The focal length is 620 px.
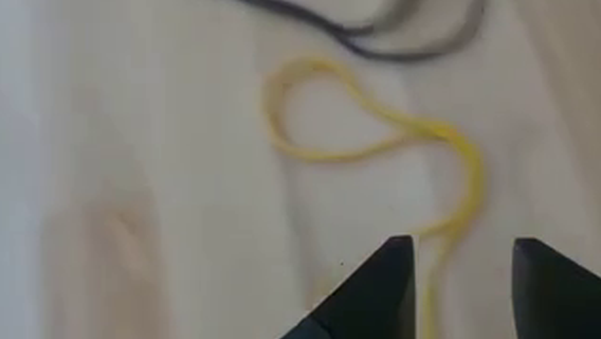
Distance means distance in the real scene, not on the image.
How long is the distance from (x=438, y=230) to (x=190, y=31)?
114mm

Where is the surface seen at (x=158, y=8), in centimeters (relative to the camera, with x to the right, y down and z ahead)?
(-5.0, -5.9, 23.4)

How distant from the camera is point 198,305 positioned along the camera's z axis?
0.667 ft

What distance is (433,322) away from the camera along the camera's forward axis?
0.586ft

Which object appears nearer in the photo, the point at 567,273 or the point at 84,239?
the point at 567,273

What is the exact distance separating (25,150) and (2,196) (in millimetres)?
17

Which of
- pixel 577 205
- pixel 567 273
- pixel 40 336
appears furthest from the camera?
pixel 40 336

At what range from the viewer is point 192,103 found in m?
0.221

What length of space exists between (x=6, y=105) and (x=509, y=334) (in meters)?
0.194

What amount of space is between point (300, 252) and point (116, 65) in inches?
3.88

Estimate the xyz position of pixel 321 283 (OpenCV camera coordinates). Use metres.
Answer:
(0.007, 0.035, 0.192)

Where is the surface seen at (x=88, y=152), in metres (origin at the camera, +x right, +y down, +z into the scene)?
(-0.072, -0.006, 0.229)

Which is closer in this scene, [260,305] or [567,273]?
[567,273]

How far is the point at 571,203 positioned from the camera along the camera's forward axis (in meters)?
0.173

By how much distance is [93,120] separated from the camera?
231 mm

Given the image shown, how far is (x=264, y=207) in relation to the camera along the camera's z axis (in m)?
0.204

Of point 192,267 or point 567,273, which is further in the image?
point 192,267

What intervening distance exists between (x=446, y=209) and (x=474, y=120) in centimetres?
3.0

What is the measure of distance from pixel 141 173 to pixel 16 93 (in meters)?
0.062

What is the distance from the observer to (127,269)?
21.4cm

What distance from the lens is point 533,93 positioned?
7.23 inches

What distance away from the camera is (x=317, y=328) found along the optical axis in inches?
2.87

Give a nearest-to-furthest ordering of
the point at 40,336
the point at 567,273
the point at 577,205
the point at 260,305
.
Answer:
the point at 567,273 → the point at 577,205 → the point at 260,305 → the point at 40,336
